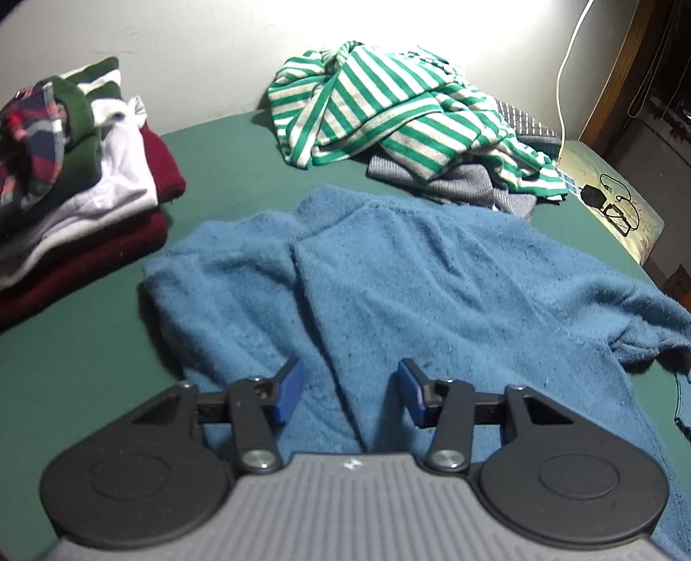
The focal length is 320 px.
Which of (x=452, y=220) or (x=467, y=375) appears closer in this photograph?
(x=467, y=375)

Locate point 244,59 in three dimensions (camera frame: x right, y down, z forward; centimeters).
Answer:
(-13.9, -28.3, 31.0)

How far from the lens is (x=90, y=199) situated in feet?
0.514

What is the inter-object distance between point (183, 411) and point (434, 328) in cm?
13.5

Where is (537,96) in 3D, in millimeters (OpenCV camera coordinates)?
(495, -518, 662)

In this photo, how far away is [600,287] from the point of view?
0.231m

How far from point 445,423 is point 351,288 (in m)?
0.117

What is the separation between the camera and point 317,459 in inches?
2.45

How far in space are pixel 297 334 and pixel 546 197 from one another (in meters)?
0.330

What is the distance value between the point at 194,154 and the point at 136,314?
0.657 feet

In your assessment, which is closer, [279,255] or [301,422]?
[301,422]

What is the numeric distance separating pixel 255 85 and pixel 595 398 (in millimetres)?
494

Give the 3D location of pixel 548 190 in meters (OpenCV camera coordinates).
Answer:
(0.231, -0.115, 0.325)

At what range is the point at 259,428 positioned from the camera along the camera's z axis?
72 mm

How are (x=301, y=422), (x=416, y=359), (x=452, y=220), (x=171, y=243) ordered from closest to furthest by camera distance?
(x=301, y=422) < (x=416, y=359) < (x=171, y=243) < (x=452, y=220)

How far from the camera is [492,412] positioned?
0.296 feet

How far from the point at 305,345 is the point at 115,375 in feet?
0.412

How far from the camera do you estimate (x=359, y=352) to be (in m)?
0.161

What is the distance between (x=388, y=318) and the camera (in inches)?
6.87

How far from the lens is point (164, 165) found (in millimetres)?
208

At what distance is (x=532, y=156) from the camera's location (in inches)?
11.55

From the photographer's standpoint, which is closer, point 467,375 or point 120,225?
point 467,375

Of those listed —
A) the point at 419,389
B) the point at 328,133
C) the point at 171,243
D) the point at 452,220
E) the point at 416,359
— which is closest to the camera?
the point at 419,389
